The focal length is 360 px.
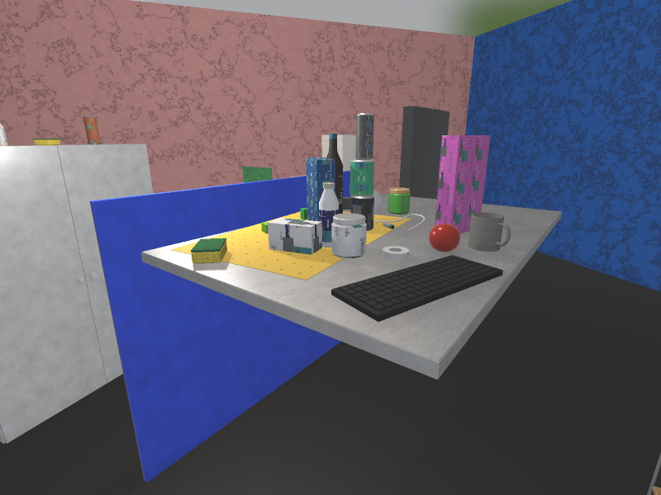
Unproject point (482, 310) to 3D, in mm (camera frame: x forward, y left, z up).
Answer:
(625, -262, -109)

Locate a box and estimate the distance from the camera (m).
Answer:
(295, 235), 0.922 m

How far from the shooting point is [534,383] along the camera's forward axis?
1895mm

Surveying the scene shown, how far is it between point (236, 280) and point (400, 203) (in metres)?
0.83

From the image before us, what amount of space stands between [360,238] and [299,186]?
921 millimetres

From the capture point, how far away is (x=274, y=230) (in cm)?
94.3

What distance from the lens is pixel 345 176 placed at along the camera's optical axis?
2.02m

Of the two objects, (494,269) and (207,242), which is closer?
(494,269)

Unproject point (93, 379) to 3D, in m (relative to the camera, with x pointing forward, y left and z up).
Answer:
(1.830, 1.196, -0.666)

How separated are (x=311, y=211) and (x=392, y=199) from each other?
0.36m

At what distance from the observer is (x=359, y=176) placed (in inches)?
43.25

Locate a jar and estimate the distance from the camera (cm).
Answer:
(399, 200), 139.4 cm

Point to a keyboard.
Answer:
(414, 286)

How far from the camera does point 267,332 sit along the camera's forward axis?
1730mm

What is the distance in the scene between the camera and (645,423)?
162.4 cm

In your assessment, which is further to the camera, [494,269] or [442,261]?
[442,261]

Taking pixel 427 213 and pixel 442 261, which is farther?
pixel 427 213

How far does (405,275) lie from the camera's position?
731 millimetres

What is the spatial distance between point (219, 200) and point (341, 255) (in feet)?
2.31

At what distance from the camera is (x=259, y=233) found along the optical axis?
44.25 inches
